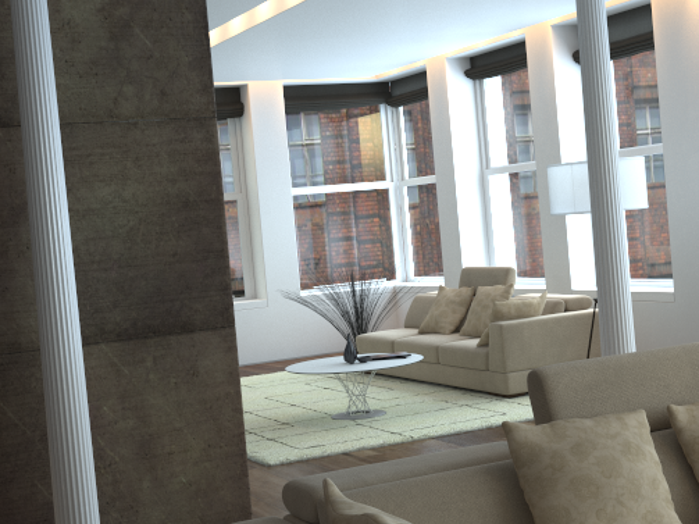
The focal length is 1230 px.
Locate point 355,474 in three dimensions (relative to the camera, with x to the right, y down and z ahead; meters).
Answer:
(0.02, 0.64, 3.71)

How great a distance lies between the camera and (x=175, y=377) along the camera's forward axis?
19.0ft

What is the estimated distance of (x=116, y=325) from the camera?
566cm

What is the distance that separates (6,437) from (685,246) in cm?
582

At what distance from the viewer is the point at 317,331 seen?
13513 mm

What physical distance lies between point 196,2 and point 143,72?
438 millimetres

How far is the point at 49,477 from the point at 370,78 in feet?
29.4

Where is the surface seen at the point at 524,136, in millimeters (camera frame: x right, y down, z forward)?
(1698, -1214, 11967)

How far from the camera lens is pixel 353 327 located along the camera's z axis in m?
12.3

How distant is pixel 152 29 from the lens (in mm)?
5741

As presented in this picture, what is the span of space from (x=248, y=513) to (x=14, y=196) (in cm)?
186

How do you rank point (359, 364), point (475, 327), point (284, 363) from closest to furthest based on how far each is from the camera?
point (359, 364) < point (475, 327) < point (284, 363)

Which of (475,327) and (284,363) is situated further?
(284,363)

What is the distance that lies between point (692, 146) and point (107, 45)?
205 inches

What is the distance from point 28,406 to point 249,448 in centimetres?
280

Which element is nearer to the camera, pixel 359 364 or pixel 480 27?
pixel 359 364

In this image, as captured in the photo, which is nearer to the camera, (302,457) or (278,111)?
(302,457)

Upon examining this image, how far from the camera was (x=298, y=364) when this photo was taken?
9249 millimetres

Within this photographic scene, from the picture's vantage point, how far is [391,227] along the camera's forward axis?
14275 millimetres

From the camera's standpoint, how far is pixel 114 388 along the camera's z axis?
5.65 m

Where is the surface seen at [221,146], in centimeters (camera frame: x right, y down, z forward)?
(-140, -126, 1343)

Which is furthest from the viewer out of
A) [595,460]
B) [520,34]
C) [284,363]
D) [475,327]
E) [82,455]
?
[284,363]

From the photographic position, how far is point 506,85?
12.2 m
